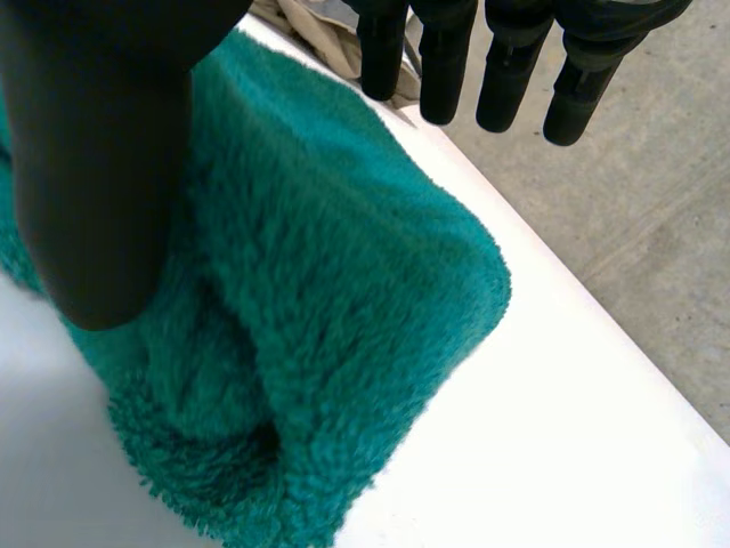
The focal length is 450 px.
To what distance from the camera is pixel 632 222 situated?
0.585 meters

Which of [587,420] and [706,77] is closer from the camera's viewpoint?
[587,420]

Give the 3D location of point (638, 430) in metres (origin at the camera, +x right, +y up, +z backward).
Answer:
(0.197, -0.114, -0.317)

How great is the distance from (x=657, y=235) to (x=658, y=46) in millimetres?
249

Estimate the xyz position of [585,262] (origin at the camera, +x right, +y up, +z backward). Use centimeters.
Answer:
(31.1, 1.1, -61.9)

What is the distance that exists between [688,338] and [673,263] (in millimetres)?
92

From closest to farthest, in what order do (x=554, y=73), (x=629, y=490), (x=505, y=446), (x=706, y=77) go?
(x=505, y=446)
(x=629, y=490)
(x=706, y=77)
(x=554, y=73)

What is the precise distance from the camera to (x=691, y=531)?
25.6 centimetres

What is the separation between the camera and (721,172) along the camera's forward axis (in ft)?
1.731

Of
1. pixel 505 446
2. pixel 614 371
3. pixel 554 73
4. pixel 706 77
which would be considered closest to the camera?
pixel 505 446

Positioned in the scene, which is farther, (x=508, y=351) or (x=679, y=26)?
(x=679, y=26)

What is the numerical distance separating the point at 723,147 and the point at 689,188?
0.183ft

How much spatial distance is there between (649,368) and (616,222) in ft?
0.644

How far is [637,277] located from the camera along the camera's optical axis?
0.575 meters

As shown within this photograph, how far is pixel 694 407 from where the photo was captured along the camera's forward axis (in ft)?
1.715

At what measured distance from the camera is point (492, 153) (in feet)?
2.375

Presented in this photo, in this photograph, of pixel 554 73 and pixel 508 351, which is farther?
pixel 554 73

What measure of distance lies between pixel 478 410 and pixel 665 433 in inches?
10.21

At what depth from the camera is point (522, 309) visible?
34.1cm

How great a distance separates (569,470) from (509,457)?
4.7 centimetres

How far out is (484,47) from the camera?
746mm

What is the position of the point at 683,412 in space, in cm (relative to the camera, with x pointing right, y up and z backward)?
(33.5, -14.8, -46.1)

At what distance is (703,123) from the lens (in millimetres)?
542
